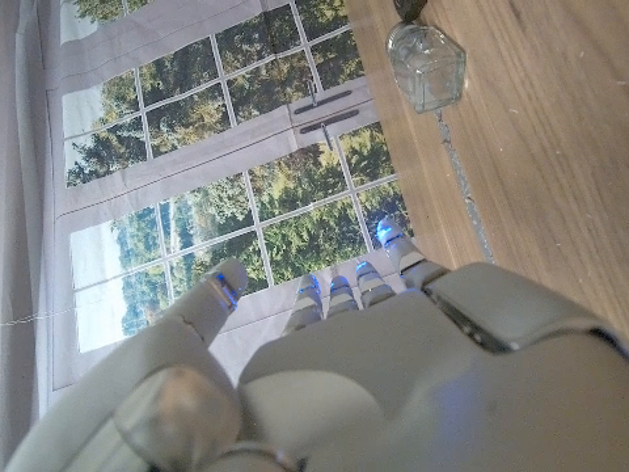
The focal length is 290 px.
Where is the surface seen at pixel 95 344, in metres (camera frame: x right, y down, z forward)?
(-0.420, 0.192, 0.581)

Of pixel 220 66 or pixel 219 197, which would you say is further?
pixel 220 66

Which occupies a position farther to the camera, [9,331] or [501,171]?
[9,331]

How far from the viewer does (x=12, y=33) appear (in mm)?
808

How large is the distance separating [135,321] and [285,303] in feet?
0.967

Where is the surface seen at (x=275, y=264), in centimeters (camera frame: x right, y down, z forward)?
(-7.2, 5.0, 56.3)

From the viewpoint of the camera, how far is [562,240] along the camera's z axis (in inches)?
6.57

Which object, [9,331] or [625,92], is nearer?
[625,92]

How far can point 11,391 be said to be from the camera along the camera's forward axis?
1.868 ft

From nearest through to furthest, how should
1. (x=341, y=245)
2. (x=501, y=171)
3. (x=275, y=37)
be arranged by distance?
1. (x=501, y=171)
2. (x=341, y=245)
3. (x=275, y=37)

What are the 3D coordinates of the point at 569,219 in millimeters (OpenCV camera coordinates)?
(143, -8, 158)

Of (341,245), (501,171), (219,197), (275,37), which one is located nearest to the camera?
(501,171)

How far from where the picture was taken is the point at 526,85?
167 mm

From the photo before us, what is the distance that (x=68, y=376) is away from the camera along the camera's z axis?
1.876 ft

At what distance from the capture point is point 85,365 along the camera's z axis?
1.879ft

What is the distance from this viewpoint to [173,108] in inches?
26.74

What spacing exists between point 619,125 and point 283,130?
0.559 metres

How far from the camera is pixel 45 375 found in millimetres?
580

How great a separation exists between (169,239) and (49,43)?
617 millimetres

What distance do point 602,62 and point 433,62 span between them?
0.417 feet

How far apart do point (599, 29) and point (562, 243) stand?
0.329ft

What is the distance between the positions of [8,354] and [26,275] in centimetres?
14.1

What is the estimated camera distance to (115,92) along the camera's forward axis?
71.7 cm
